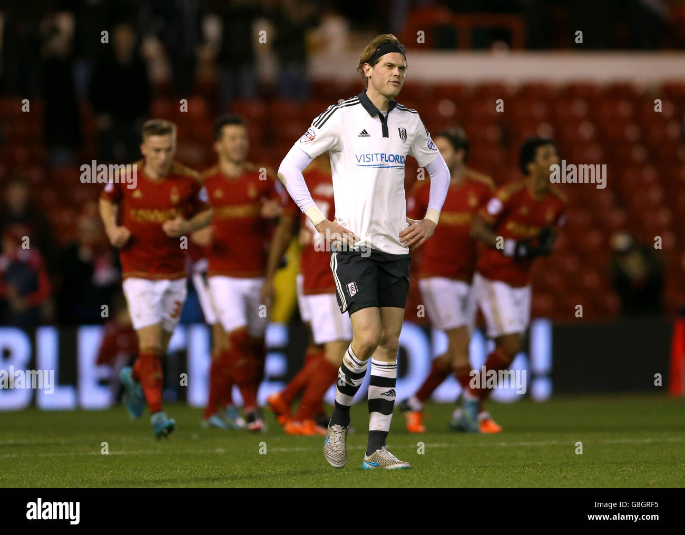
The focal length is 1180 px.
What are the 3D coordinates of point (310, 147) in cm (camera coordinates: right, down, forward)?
(-18, -66, 646)

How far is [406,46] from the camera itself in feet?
65.7

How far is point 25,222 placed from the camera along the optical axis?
13.2 metres

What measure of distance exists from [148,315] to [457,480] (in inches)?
135

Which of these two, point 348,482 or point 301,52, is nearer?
point 348,482

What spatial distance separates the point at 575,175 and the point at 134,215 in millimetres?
11345

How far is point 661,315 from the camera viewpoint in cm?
1505

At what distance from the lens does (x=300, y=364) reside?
13172mm

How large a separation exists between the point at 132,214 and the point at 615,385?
742cm

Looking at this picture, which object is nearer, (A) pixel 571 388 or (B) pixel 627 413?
(B) pixel 627 413

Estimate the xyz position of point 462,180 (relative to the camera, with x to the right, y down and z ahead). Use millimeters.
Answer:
(1013, -735, 9930)

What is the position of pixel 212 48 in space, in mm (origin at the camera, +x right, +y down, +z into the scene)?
(-2004, -3361, 18062)

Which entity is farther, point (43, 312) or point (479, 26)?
point (479, 26)

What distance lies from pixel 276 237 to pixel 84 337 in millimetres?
4211

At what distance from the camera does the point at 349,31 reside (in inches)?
831

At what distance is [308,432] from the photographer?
29.8 feet

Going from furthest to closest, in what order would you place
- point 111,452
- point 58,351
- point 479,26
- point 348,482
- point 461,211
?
point 479,26 > point 58,351 > point 461,211 > point 111,452 > point 348,482

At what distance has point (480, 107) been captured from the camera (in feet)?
62.2

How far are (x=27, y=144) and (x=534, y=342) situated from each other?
24.6 feet

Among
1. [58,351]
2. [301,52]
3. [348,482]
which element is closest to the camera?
[348,482]

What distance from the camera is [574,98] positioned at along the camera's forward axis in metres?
19.8

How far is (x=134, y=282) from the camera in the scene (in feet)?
28.5
